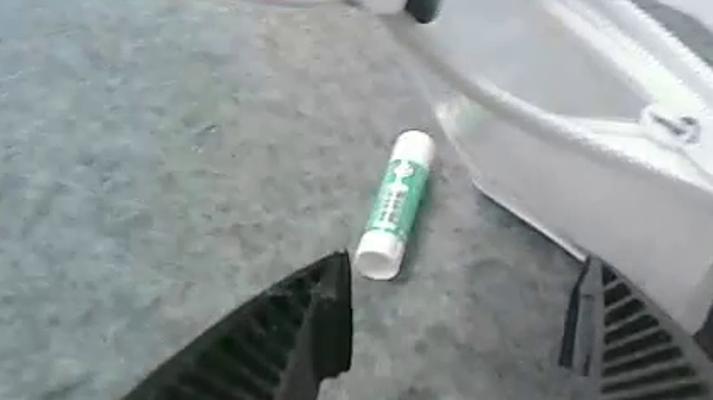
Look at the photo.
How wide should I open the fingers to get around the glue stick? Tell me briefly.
About 2.2 centimeters across.
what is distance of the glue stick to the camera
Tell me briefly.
36.5 centimeters or so.
